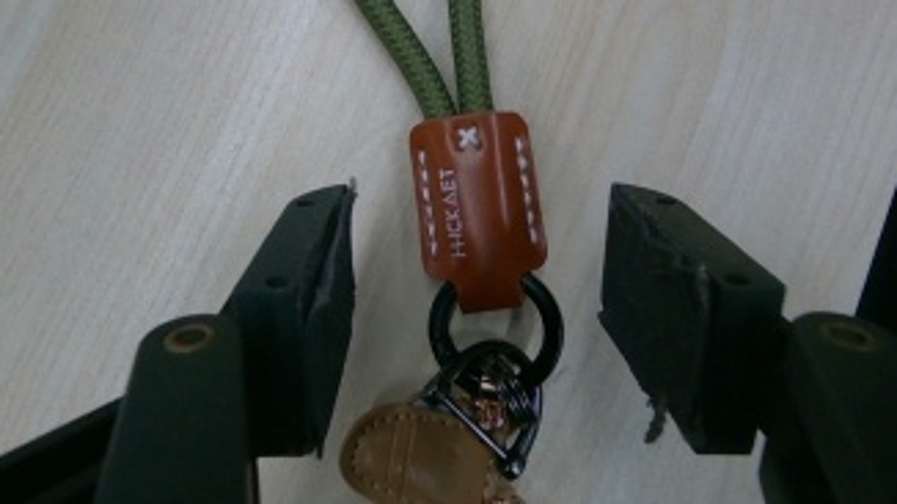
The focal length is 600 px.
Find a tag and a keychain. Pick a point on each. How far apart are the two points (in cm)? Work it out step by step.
Tag: at (482, 232), depth ≈ 11.5 cm
Keychain: at (438, 447), depth ≈ 10.8 cm
Gap in the image plane ≈ 3.9 cm
Depth gap = 11.5 - 10.8 = 0.7 cm
Distance = sqrt(gap in the image plane^2 + depth gap^2) = sqrt(3.9^2 + 0.7^2) = 4.0 cm
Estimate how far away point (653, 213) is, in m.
0.087
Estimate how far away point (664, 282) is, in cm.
8.0
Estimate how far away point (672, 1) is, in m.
0.134
